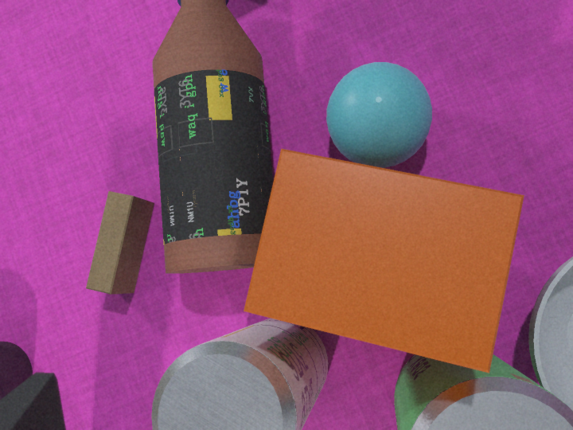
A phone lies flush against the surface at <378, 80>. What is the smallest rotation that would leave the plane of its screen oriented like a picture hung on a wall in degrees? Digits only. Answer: 67
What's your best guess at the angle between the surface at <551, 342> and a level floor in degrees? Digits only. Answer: 44
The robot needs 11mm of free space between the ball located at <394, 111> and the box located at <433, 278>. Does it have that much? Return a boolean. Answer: true
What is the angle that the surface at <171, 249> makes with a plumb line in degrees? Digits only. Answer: 48
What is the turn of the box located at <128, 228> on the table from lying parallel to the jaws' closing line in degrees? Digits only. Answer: 80
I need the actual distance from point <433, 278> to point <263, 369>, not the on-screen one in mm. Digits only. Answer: 68
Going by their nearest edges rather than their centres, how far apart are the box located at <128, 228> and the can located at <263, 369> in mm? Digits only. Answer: 75
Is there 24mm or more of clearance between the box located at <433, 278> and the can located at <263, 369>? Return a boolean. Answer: false
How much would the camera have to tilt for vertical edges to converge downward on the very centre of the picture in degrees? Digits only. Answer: 11
